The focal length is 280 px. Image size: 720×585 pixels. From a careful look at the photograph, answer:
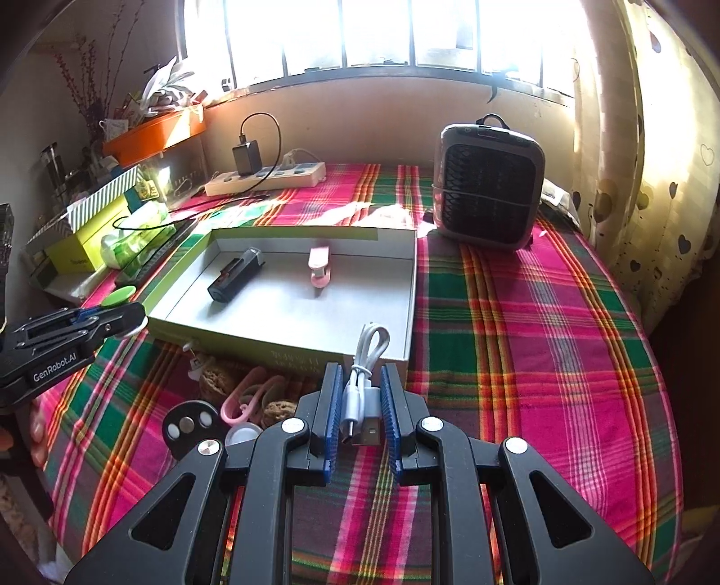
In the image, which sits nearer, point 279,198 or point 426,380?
point 426,380

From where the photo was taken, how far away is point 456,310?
8.88 inches

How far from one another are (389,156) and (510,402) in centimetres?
53.8

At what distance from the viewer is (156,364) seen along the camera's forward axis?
200 mm

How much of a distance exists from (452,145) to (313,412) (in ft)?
0.85

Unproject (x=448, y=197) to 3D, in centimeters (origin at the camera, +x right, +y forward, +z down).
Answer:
(9.4, 26.5, -10.9)

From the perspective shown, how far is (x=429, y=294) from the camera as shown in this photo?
0.24 m

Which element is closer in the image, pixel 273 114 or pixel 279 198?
pixel 279 198

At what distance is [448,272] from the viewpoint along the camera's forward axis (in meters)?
0.26

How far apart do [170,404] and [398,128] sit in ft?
1.95

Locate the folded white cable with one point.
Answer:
[362, 387]

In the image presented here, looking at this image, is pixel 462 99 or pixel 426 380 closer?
pixel 426 380

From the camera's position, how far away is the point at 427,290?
24.6 centimetres

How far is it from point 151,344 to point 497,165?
0.38 m

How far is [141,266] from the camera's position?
337mm

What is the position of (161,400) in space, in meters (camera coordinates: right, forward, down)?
(-0.162, 0.175, 0.080)

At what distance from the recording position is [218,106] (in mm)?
496

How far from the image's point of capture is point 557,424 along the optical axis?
0.14 m
